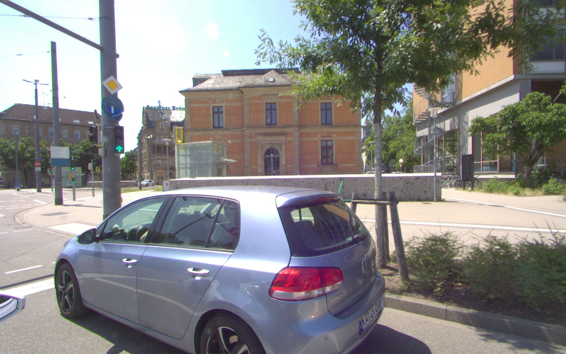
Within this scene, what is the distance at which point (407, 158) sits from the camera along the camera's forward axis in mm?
38064

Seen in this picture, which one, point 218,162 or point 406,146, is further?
point 406,146

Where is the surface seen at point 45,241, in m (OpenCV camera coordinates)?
(-6.40, 1.68, 7.91)

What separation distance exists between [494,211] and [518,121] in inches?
448

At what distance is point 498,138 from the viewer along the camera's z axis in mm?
18967

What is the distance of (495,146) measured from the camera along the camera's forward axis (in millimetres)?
19072

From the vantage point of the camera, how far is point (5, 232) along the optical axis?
30.6 ft

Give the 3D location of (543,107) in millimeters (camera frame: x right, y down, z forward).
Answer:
(16271, -4148, 18283)

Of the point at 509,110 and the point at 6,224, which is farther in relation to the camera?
the point at 509,110

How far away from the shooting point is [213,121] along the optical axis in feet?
111

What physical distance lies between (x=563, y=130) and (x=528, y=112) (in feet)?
10.5

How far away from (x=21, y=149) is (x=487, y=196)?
78.8m

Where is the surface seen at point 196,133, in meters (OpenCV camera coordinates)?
(-9.97, -4.82, 33.81)

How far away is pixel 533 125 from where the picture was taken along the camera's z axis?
16751mm

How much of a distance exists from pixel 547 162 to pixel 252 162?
24.8 m

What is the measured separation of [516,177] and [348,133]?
16043 mm

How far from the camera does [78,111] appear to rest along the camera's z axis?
80.6 metres

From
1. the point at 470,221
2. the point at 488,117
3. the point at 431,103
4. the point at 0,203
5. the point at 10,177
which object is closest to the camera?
the point at 431,103

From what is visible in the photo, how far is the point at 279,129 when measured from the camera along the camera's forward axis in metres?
32.4

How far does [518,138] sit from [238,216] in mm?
22341

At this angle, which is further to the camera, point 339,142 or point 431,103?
point 339,142

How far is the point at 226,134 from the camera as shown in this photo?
33.6 meters

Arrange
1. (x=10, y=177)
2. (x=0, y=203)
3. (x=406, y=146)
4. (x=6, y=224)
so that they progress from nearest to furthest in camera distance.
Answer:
(x=6, y=224) < (x=0, y=203) < (x=406, y=146) < (x=10, y=177)
